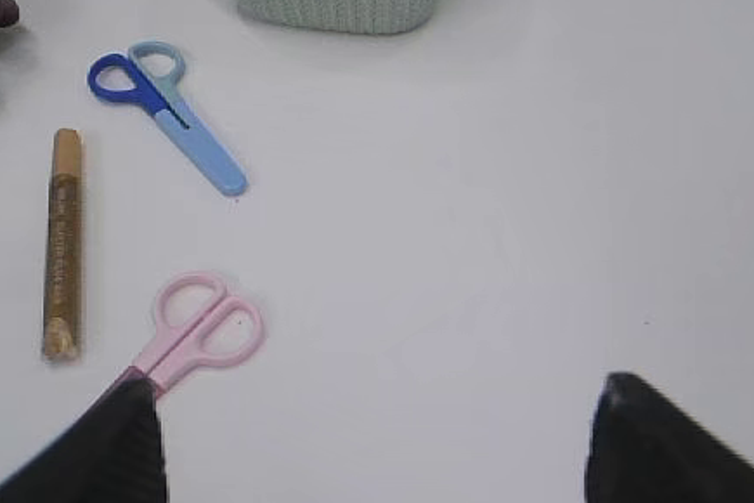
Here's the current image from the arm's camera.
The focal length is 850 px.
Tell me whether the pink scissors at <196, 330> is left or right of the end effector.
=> left
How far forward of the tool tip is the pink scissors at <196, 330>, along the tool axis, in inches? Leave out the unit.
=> 8.8
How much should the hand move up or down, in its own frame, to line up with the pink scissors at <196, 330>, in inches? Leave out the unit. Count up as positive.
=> -4.9
